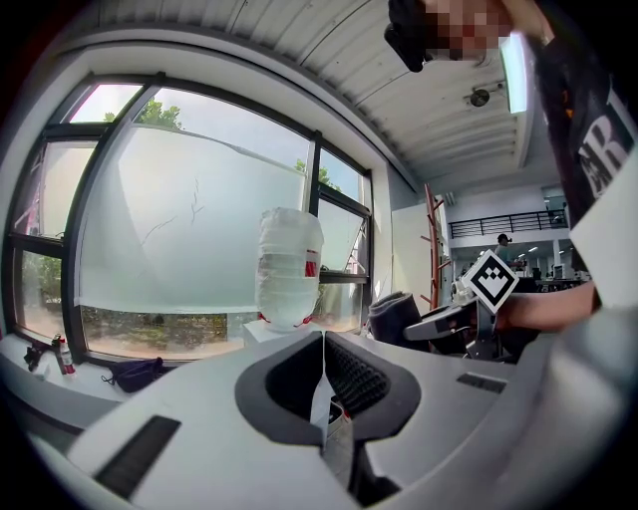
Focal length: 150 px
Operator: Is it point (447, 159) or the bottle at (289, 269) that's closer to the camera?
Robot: bottle at (289, 269)
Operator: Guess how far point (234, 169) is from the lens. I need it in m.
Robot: 0.95
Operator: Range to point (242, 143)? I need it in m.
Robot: 0.98
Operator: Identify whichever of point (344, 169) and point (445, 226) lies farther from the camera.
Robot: point (445, 226)
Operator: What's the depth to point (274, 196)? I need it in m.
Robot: 1.15
